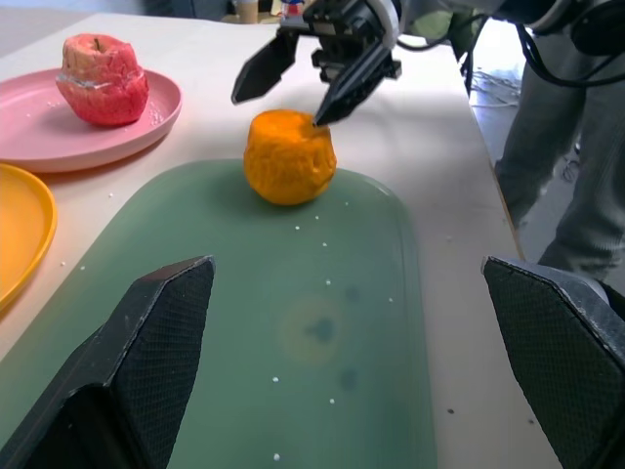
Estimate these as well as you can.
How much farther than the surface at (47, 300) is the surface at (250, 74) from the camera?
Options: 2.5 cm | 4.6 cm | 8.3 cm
8.3 cm
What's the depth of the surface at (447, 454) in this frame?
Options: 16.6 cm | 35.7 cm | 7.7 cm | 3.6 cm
16.6 cm
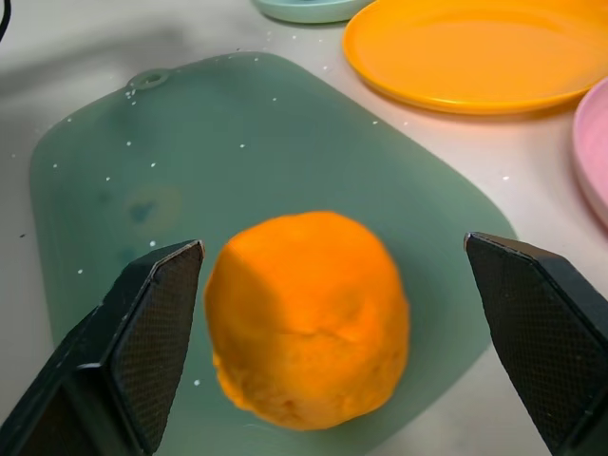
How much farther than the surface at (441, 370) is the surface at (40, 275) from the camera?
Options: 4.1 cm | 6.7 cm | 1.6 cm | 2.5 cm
6.7 cm
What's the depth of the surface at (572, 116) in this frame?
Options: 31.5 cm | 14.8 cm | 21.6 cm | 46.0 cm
21.6 cm
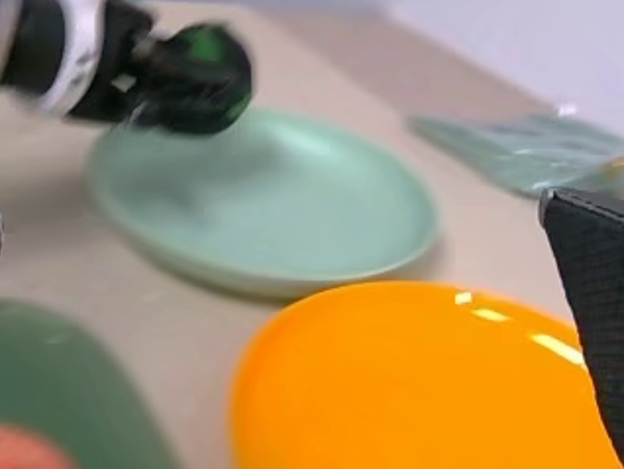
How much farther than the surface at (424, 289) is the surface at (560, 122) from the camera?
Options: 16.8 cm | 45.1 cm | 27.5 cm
27.5 cm
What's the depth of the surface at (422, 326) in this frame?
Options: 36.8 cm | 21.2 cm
36.8 cm
